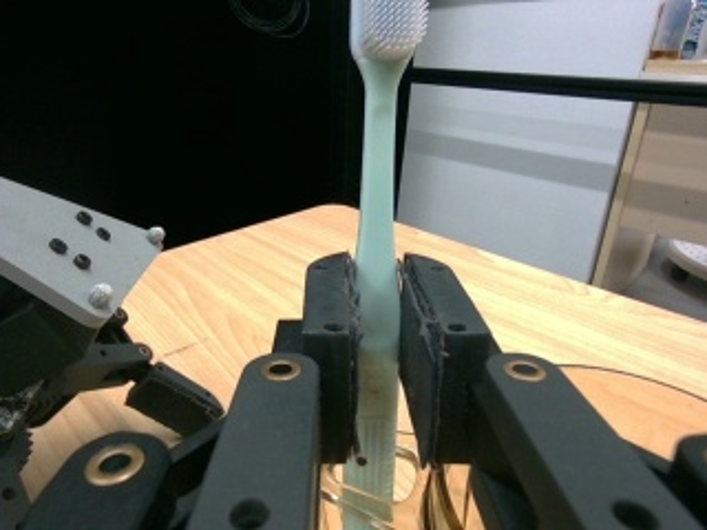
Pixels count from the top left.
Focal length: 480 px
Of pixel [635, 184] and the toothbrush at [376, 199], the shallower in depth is the toothbrush at [376, 199].
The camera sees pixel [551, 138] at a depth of 139 cm.
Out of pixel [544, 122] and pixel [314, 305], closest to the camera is pixel [314, 305].
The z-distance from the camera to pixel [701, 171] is 121 cm.
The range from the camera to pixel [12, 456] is 14 cm.
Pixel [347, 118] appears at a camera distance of 142 cm.
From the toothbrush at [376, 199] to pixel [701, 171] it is 141 cm.
